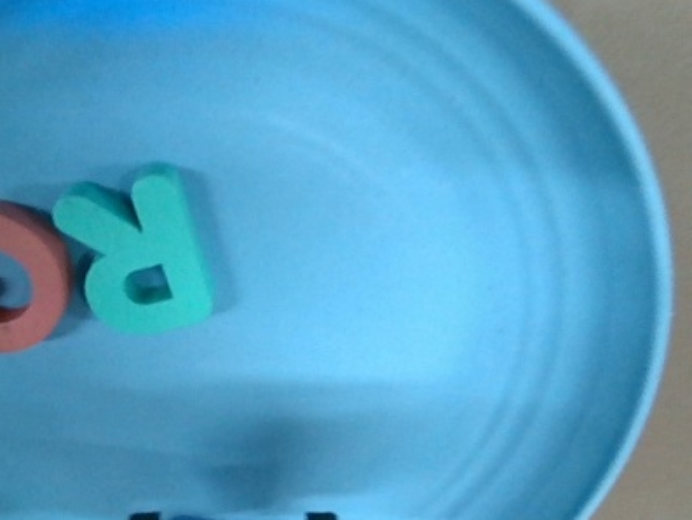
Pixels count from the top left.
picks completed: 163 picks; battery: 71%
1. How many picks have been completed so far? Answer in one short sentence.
163 picks have been completed.
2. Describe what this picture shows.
A green letter R, upside down, and a red ring-shaped piece cut off by the left edge lie in a shallow blue dish on a brownish surface.
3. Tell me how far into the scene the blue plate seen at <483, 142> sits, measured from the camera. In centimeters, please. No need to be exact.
14 centimetres.
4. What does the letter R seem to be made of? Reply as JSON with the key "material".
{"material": "foam"}
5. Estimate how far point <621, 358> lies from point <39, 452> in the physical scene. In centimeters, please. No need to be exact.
14 centimetres.
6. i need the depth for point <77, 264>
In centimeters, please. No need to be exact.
14 centimetres.
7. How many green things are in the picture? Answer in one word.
One
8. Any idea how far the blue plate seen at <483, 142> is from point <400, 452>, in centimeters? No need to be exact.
8 centimetres.
